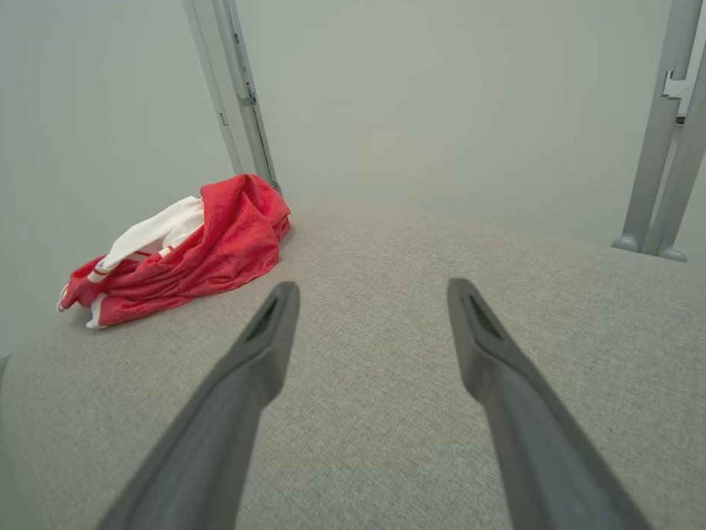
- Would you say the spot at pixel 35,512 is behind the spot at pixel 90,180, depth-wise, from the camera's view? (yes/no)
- no
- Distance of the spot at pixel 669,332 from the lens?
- I'd say 25.7 centimeters.
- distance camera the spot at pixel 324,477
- 21.3 centimeters from the camera.
